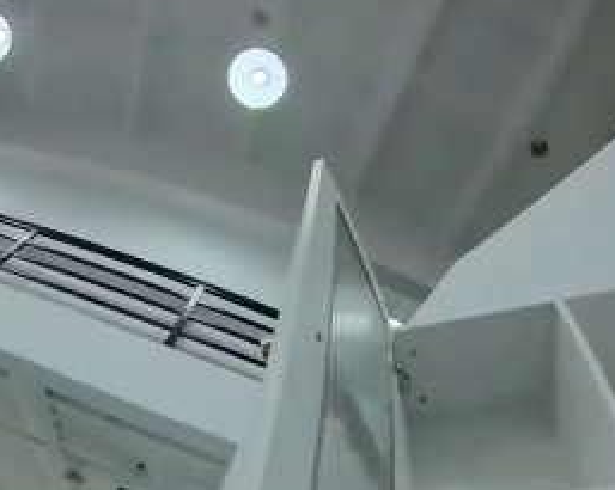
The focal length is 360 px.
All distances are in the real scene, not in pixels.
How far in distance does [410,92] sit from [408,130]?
1.382 feet

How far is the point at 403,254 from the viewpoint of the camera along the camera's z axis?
172.74 inches

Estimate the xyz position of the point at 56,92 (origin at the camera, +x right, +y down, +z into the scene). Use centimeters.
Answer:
(-289.6, -212.5, 394.3)

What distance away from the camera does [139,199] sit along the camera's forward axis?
3875 mm

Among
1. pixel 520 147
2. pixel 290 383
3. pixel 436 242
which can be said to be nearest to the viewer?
pixel 290 383

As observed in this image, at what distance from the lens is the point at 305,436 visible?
16.7 centimetres

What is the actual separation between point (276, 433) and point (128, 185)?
4315mm

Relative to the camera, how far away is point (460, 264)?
249.7cm

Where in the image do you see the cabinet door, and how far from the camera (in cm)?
(285, 467), 13.9 cm

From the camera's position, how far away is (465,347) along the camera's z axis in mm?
599

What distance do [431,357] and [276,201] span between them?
3779 millimetres

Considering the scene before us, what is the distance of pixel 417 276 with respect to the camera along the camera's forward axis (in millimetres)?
4170

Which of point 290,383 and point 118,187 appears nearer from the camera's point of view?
point 290,383

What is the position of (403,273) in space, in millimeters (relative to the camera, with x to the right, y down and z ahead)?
(1059, 286, 4144)

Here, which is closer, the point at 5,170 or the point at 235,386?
the point at 235,386

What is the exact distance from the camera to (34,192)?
3.451m

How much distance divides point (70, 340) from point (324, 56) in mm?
3684

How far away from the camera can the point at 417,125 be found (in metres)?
4.418
